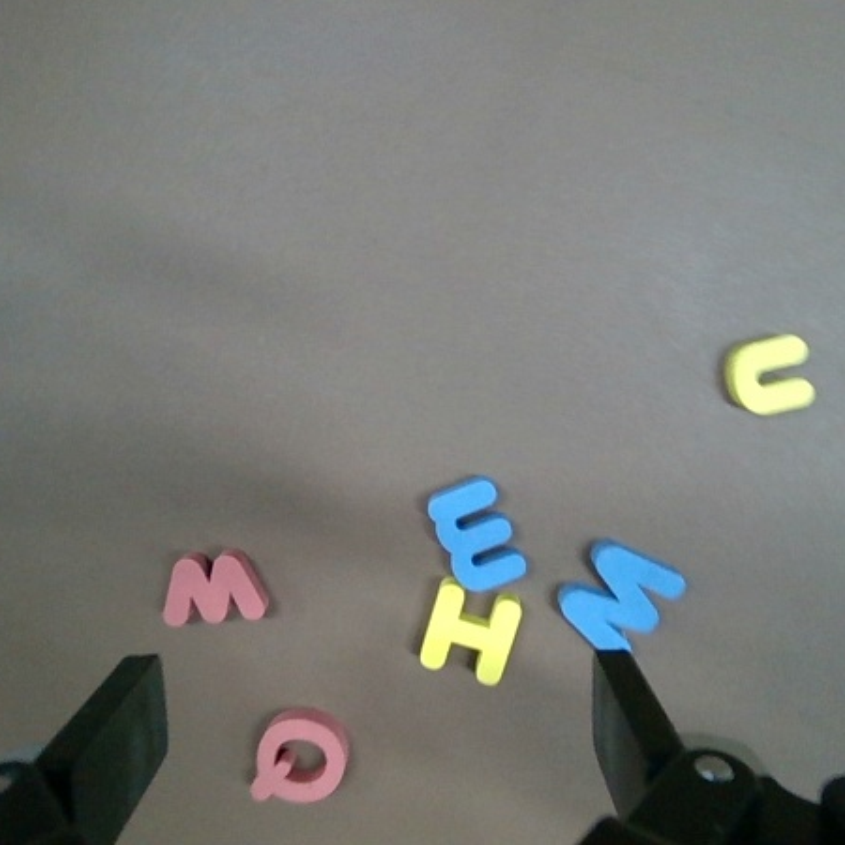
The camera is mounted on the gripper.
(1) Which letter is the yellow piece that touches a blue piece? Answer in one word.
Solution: H
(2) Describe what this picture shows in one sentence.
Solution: Six pink, blue and yellow letter shapes lie scattered on a plain grey surface, with two black gripper fingers at the bottom of the view.
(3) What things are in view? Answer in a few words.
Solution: Colourful foam-like letters and black gripper fingers
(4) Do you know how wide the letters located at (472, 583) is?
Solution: Approx. 2.4cm.
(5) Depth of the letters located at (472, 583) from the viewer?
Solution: Approx. 24.9cm.
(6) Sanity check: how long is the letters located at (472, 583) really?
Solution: Approx. 3.8cm.
